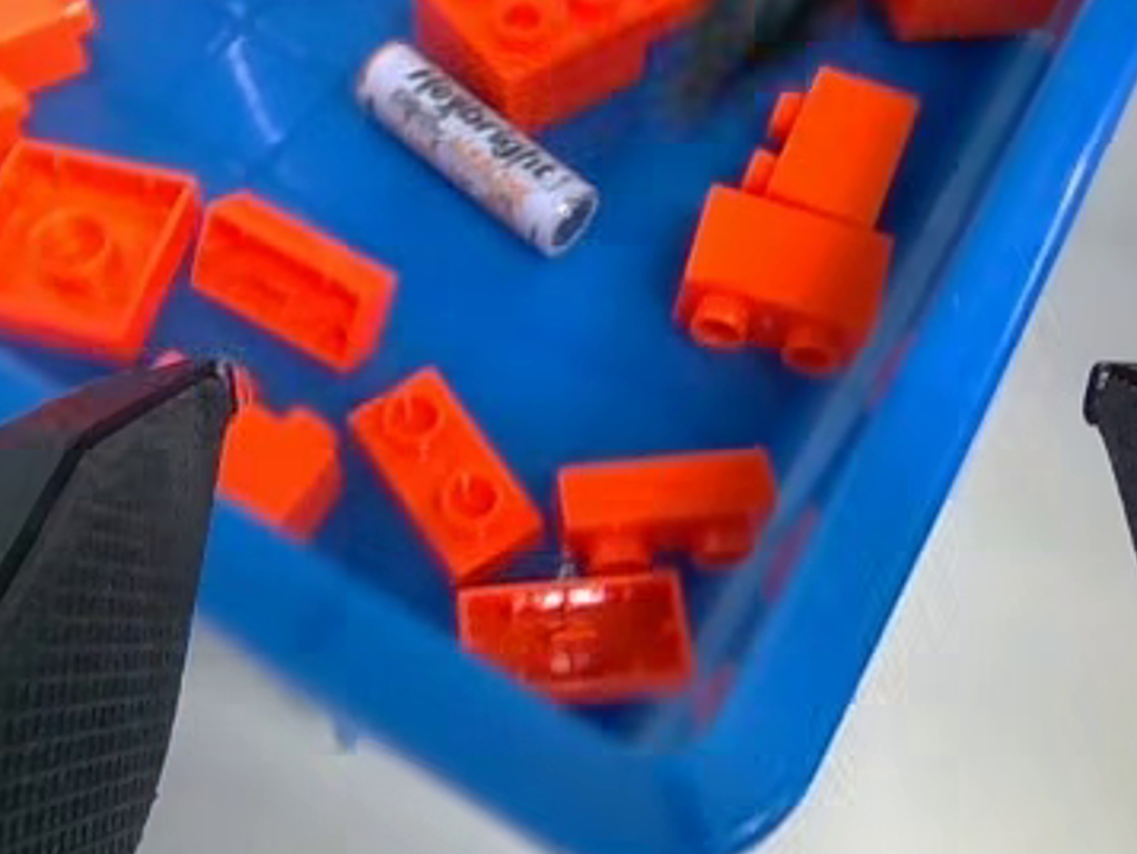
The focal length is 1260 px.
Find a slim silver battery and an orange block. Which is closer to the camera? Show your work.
Slim silver battery: pixel (406, 90), depth ≈ 21.2 cm
Orange block: pixel (434, 457), depth ≈ 18.0 cm
Comparison: 18.0 < 21.2
Closer: orange block
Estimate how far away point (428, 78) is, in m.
0.21
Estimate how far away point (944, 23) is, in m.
0.23
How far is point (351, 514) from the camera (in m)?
0.18
